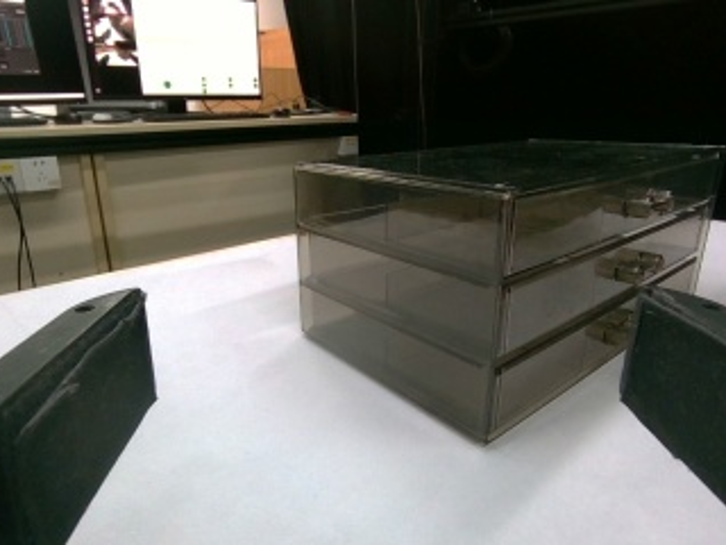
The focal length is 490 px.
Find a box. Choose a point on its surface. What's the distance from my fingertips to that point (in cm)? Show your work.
Where the fingertips would meet: at (380, 305), depth ≈ 11.4 cm
Box: at (504, 273), depth ≈ 18.1 cm
Ahead = object depth − fingertip depth = 18.1 − 11.4 = 6.7 cm
Right of the fingertips ≈ 5.2 cm
Down from the fingertips ≈ -0.7 cm
Distance = √(ahead² + right² + down²) = √(6.7² + 5.2² + (-0.7)²) = 8.5 cm
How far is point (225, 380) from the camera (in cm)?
25.4
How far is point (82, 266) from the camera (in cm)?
111.6
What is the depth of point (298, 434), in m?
0.213
